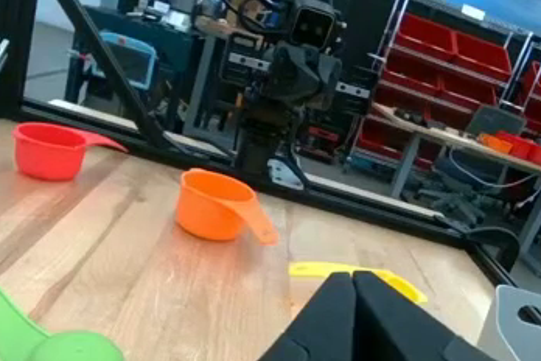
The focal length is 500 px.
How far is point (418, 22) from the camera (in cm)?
425.9
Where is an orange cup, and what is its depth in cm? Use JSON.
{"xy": [219, 207], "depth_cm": 52.1}
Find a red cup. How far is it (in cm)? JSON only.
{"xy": [50, 145], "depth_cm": 53.4}
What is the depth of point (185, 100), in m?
2.913
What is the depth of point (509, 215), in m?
3.995
